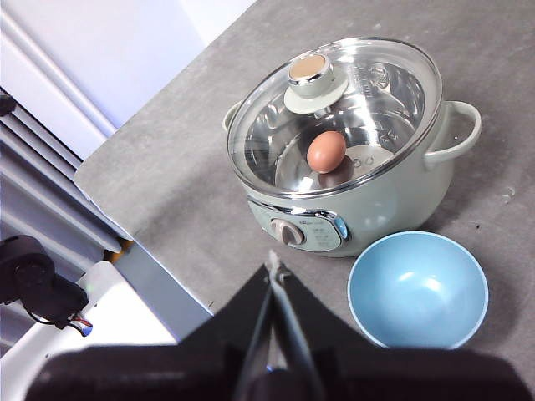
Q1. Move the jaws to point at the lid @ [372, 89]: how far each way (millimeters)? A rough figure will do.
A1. 119 mm right, then 31 mm up

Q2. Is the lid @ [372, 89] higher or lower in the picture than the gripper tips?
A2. higher

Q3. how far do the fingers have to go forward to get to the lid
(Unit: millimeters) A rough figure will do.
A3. about 355 mm

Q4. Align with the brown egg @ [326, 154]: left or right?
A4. right

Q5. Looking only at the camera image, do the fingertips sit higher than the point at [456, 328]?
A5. yes

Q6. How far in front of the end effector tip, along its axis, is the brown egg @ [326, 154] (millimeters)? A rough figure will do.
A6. about 323 mm

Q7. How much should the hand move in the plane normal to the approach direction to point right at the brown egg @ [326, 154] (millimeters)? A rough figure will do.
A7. 63 mm right, then 40 mm down

